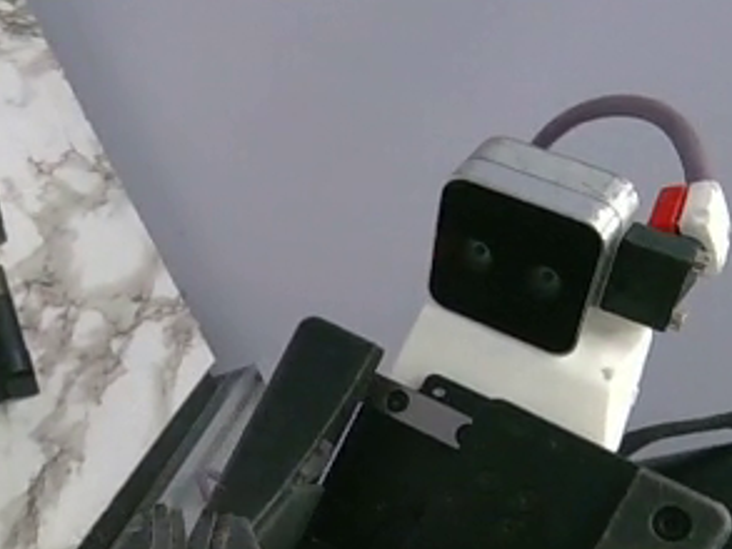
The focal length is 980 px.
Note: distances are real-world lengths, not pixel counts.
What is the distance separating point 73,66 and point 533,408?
56.5cm

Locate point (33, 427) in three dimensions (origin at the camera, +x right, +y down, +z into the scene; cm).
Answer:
(-19.3, 8.8, 54.6)

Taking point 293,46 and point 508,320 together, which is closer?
point 508,320

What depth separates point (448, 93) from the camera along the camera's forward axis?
682 mm

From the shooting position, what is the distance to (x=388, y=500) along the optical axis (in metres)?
0.239

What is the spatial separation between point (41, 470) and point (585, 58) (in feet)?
1.382

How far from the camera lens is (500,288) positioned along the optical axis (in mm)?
253

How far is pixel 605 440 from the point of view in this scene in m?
0.244

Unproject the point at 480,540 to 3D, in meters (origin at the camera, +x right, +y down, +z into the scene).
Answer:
(0.027, 0.062, 0.228)

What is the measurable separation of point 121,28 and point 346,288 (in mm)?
247

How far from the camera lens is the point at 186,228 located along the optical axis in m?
0.755

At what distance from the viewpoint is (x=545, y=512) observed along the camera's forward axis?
226mm

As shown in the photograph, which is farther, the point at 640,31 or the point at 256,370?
the point at 256,370

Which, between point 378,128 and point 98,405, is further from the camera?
point 378,128

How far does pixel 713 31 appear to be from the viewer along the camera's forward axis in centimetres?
63.9

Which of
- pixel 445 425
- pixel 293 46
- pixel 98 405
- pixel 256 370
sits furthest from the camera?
pixel 256 370

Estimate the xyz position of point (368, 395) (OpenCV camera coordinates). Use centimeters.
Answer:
(0.0, 3.1, 25.0)

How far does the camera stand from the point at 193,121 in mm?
722

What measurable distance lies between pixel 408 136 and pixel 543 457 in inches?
19.19

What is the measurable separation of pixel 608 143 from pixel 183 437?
1.135 ft

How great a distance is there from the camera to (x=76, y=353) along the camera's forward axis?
23.82 inches

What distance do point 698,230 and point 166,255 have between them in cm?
57.3

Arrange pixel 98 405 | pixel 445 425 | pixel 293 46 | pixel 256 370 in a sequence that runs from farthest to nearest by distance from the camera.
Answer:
pixel 256 370 > pixel 293 46 > pixel 98 405 > pixel 445 425
